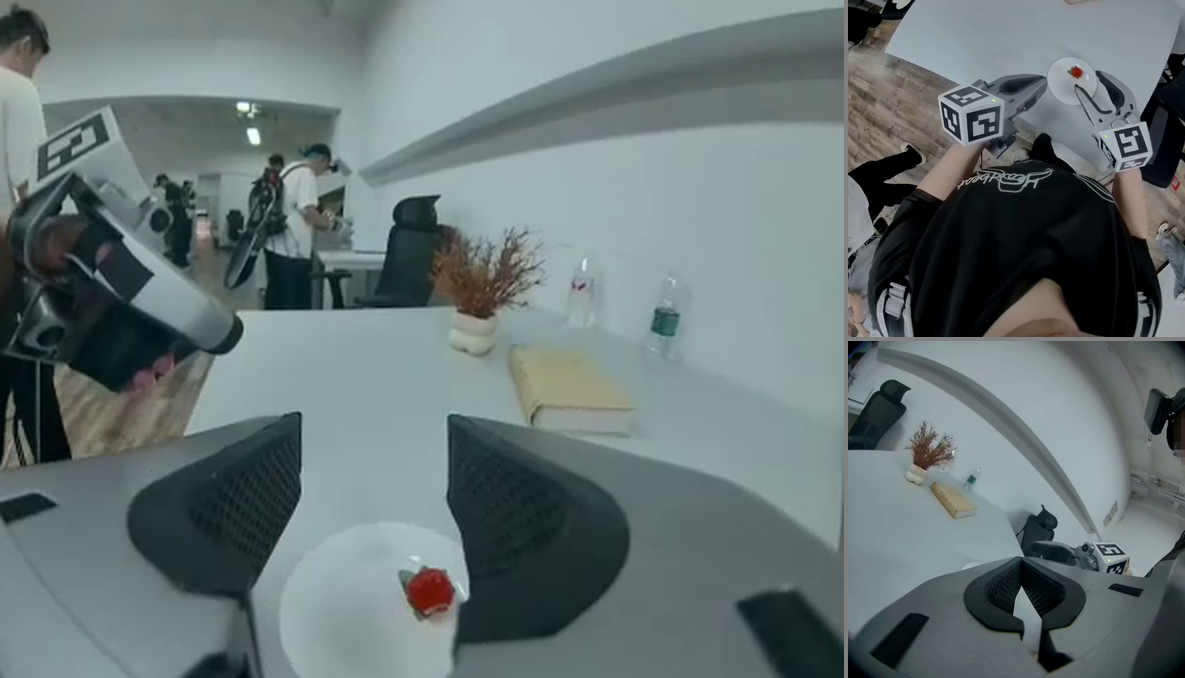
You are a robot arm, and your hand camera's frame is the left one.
Out of the tan book at [576, 384] and point [509, 36], the one further from the camera is point [509, 36].
Between the tan book at [576, 384] and point [212, 153], the distance is 5.205 meters.
In this image, point [212, 153] is behind point [506, 148] by roughly 2.188 meters.
From the lens, point [543, 58] is about 0.674 meters away.
The estimated depth of point [258, 463] from the camera is 0.087 meters.
Relative to the camera, point [175, 154] sits at a depth of 3.033 meters.
